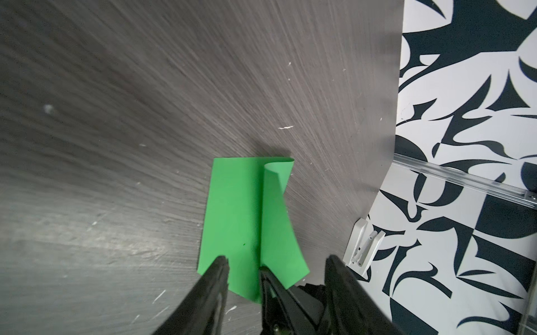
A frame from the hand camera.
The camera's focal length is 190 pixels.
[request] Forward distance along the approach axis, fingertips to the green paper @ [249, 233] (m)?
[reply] 0.086 m from the fingertips.
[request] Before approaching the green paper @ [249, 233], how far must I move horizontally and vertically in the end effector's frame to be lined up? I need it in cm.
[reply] Shift 2.5 cm to the left and 6.7 cm down.
